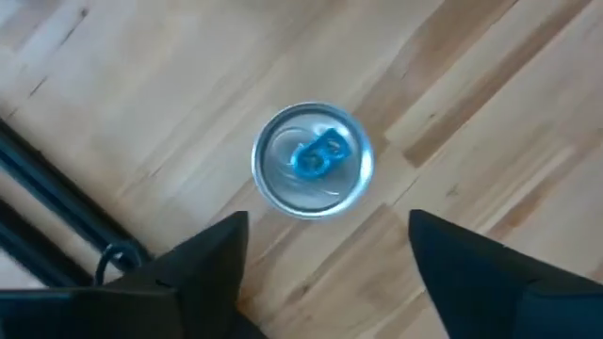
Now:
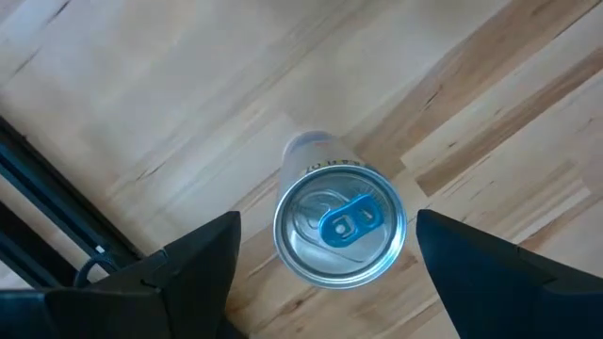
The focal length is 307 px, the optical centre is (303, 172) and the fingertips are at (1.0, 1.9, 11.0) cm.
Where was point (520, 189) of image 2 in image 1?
[503, 154]
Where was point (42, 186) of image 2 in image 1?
[59, 195]
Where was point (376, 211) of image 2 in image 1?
[342, 142]
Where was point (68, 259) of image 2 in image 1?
[81, 263]
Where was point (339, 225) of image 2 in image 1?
[311, 160]
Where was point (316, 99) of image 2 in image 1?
[298, 89]
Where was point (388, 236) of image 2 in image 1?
[357, 166]
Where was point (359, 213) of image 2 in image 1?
[327, 145]
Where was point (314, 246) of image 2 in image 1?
[294, 184]
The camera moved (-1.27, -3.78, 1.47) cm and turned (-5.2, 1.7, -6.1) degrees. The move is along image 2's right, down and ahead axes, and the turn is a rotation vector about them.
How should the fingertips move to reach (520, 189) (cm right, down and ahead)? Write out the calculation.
Match in image 1: (503, 154)
Lens distortion: small
With the camera's turn undone = (503, 154) rotated by (5.2, -1.7, 6.1) degrees = (494, 147)
Parallax in y = 147 - 189 = -42 px
Pixels from centre = 147 - 172 = -25 px
Depth = (focal length * move down - pixels from centre * move ahead) / parallax = (307 * (-3.78) - (-25) * 1.47) / (-42) = (-1160.46 - (-36.75)) / (-42) = -1123.71 / (-42) = 26.8 cm
Right of the camera: about 19.3 cm
Down from the camera: about 1.5 cm
From the fingertips = (right, down, depth) - fingertips = (19.3, 1.5, 26.8) - (1.0, 1.9, 11.0) = (18.3, -0.4, 15.8) cm
Between the fingers? no
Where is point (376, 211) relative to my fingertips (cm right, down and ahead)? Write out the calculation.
Match in image 1: (342, 142)
Lens distortion: small
With the camera's turn undone = (342, 142) rotated by (5.2, -1.7, 6.1) degrees = (338, 118)
Parallax in y = 118 - 211 = -93 px
Pixels from centre = 118 - 172 = -54 px
Depth = (focal length * move down - pixels from centre * move ahead) / parallax = (307 * (-3.78) - (-54) * 1.47) / (-93) = (-1160.46 - (-79.38)) / (-93) = -1081.08 / (-93) = 11.6 cm
Right of the camera = (x - centre x) * depth / focal length = (376 - 303) * 11.6 / 307 = 2.8 cm
Down from the camera = (y - centre y) * depth / focal length = (211 - 172) * 11.6 / 307 = 1.5 cm
From the fingertips = (right, down, depth) - fingertips = (2.8, 1.5, 11.6) - (1.0, 1.9, 11.0) = (1.8, -0.4, 0.6) cm
Between the fingers? maybe
